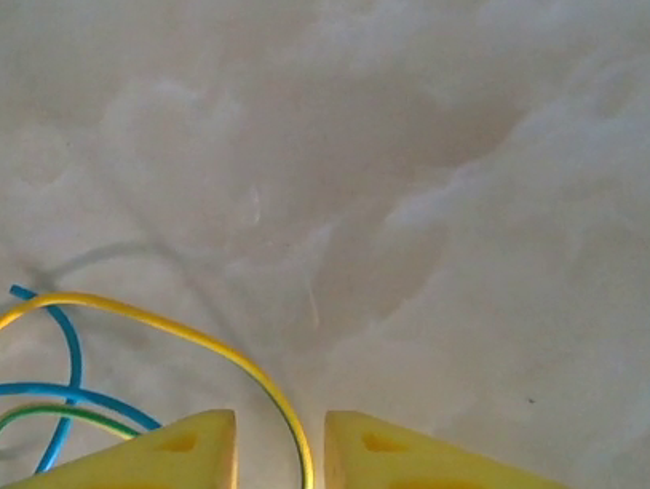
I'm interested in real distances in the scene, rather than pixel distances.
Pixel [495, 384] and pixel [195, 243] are 54 mm apart.
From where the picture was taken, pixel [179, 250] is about 108 mm away.
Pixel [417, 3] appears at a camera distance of 97 mm.
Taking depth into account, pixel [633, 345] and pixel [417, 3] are 61 mm apart.
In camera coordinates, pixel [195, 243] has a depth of 108 mm.
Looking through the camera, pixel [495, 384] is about 102 mm away.
